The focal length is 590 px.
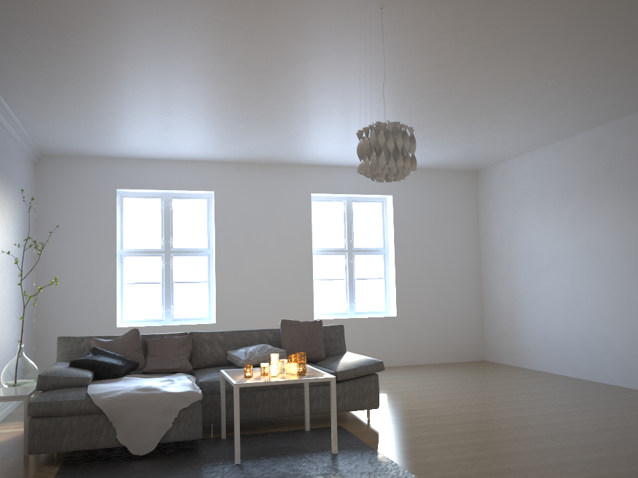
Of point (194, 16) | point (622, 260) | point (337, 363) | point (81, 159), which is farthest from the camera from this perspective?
point (81, 159)

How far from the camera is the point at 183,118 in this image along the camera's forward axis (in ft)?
19.1

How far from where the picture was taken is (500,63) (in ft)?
15.1

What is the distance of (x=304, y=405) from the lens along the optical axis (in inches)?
180

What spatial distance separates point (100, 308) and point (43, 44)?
392 centimetres

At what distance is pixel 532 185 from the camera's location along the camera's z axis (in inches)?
299

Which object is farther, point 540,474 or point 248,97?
point 248,97

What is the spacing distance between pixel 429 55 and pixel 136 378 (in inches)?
127

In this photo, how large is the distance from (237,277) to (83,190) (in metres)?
2.17

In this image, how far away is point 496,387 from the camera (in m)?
6.31

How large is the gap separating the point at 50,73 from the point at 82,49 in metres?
0.60

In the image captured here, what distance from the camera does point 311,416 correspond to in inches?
200

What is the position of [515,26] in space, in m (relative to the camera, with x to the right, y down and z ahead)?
(1.29, -1.40, 3.95)

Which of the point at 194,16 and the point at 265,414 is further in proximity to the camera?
the point at 265,414

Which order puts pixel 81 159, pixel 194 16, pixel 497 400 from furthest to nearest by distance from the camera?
pixel 81 159
pixel 497 400
pixel 194 16

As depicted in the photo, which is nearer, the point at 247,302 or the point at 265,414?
the point at 265,414

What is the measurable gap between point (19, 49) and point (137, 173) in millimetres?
3417

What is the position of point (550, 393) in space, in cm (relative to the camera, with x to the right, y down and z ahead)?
(229, 153, 585)

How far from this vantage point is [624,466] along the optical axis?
136 inches

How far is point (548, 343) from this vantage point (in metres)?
7.28

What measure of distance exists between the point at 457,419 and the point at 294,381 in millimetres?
1707

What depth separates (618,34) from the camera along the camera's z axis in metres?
4.12

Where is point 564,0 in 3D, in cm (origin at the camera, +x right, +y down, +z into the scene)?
(148, -144, 361)
